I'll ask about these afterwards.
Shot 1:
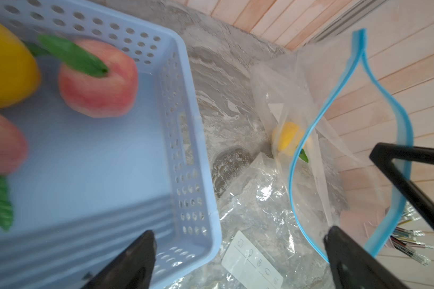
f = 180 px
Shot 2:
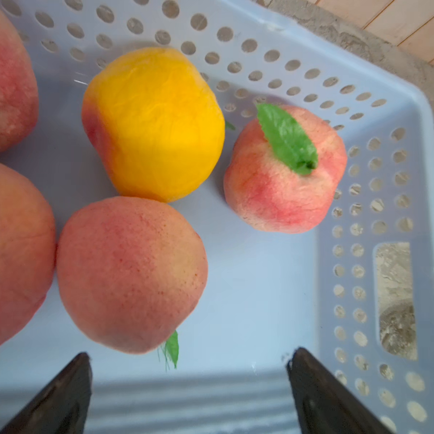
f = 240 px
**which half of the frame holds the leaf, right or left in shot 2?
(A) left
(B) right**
(B) right

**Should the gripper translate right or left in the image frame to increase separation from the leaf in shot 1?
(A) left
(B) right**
(B) right

